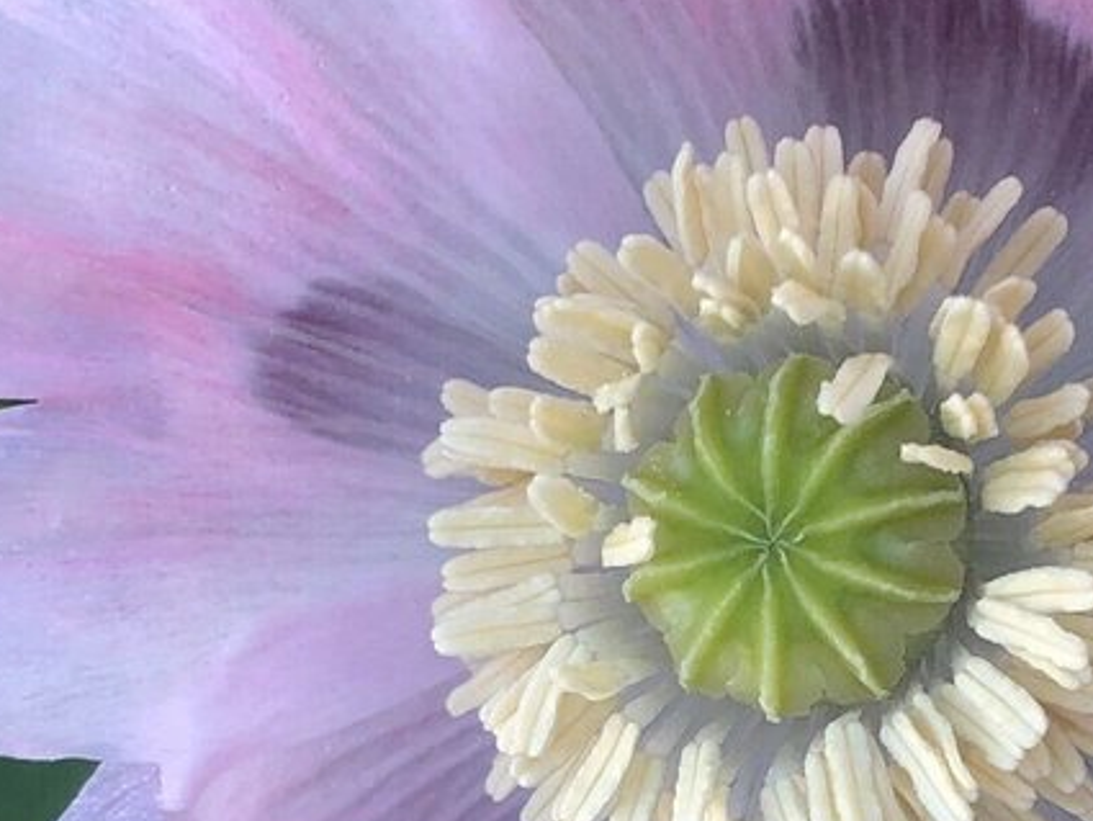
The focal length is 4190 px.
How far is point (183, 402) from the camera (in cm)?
21.5
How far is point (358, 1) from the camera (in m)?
0.205
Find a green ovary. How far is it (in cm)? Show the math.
Pixel: (795, 544)
Opposite edges: (754, 374), (837, 703)
Size in the image = √((837 - 754)² + (703 - 374)²) = 339 px
Real size ≈ 1.8 cm
Depth = focal length × real size / size in the image = 4190 × 1.8 / 339 = 22.2 cm
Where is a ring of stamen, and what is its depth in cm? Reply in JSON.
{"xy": [711, 552], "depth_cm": 21.7}
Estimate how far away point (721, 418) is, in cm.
21.9
